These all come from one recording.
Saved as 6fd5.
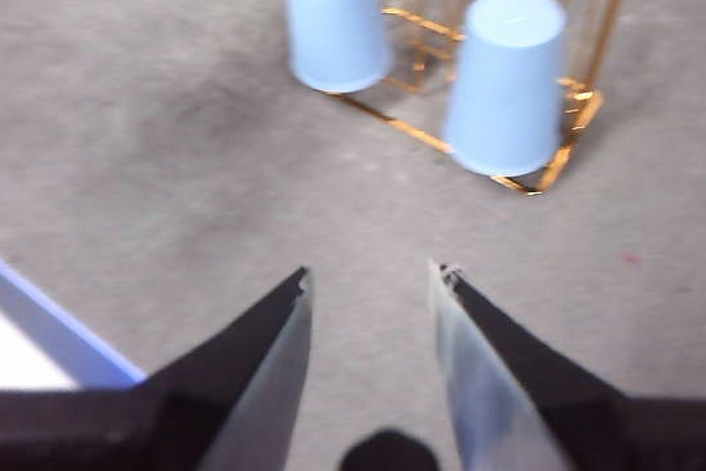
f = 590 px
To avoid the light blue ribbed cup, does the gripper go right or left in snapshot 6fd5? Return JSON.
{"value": "left"}
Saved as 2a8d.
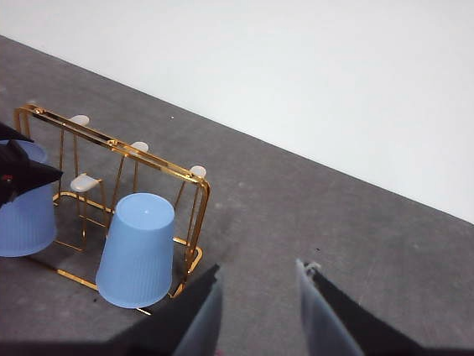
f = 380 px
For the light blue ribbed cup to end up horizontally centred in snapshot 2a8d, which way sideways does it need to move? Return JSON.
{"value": "right"}
